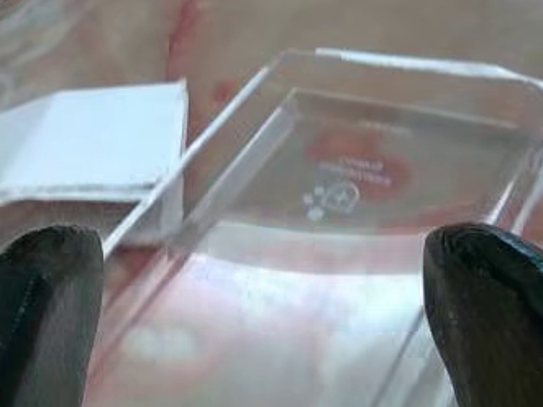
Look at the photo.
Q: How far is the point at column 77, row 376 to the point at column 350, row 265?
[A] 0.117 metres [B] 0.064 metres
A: A
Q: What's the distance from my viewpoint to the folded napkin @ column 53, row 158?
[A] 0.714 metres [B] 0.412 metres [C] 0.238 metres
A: C
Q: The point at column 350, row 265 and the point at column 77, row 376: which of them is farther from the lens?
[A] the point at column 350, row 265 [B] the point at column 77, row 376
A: A
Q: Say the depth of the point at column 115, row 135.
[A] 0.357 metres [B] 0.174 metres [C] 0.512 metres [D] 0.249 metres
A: D
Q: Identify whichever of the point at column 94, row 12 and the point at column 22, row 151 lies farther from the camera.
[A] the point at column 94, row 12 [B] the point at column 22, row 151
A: A
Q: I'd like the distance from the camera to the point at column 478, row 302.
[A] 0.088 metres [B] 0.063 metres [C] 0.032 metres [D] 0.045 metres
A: A
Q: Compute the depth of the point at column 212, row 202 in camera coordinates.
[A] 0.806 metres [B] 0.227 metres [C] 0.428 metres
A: B
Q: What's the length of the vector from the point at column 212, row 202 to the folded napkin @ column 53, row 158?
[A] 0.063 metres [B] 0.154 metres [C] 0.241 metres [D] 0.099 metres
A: A
